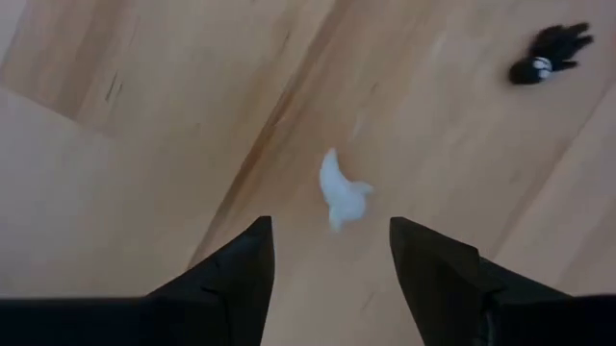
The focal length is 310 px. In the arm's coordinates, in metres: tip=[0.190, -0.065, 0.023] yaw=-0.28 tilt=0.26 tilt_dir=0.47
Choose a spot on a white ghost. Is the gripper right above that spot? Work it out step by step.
White ghost: at (345, 192)
Going straight down, the gripper lands at: (318, 205)
Gap right in the picture ~ 0.013 m
Gap up in the picture ~ 0.006 m
Picture right, in the arm's axes = (cos(yaw), sin(yaw)) = (cos(-0.28), sin(-0.28)) = (0.961, -0.276)
Picture up, in the arm's axes = (-sin(yaw), cos(yaw)) = (0.276, 0.961)
Move = gap right * picture right + gap up * picture up = 0.013 * (0.961, -0.276) + 0.006 * (0.276, 0.961) = (0.014, 0.002) m
New position = tip + move = (0.190, -0.065) + (0.014, 0.002) = (0.204, -0.063) m
Length of the move = sqrt(0.014**2 + 0.002**2) = 0.014 m
Lined up (within 0.02 m)? 0.014 < 0.02, so yes
